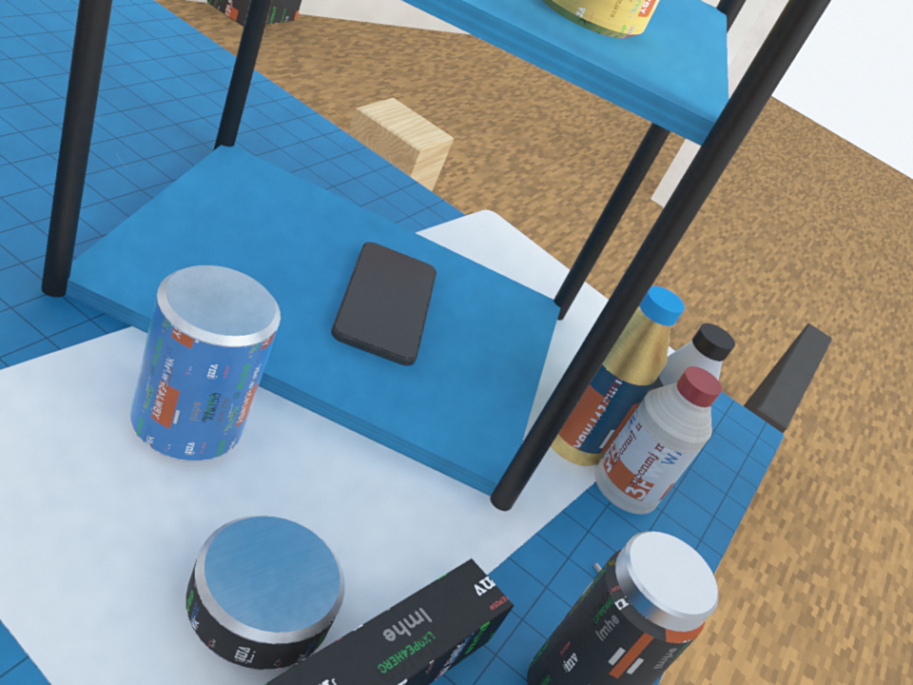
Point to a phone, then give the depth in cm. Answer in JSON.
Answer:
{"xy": [385, 304], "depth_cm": 76.5}

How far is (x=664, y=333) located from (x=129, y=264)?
405 mm

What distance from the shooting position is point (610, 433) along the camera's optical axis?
28.26 inches

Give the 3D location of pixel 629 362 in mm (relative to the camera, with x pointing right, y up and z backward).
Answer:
(127, -14, -674)

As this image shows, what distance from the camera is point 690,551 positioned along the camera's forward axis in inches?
20.04

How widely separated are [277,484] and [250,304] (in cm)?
12.6

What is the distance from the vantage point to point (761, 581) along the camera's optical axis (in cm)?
184.3

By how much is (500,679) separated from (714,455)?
0.349m

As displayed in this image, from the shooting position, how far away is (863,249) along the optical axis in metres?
3.508

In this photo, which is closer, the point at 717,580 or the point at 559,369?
the point at 559,369

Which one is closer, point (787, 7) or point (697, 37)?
point (787, 7)

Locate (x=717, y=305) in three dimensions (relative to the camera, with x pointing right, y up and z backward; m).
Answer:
(0.768, 0.108, -2.693)

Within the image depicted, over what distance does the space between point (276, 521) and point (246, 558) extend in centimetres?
3.3

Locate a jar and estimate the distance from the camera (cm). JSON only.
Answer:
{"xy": [631, 616], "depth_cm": 48.1}

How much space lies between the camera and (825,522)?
2.077 m

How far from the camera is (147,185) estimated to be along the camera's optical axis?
0.809 metres

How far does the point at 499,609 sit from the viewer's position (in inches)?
21.42

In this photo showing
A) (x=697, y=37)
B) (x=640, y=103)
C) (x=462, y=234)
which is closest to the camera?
(x=640, y=103)

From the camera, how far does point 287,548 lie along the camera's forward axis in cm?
52.7
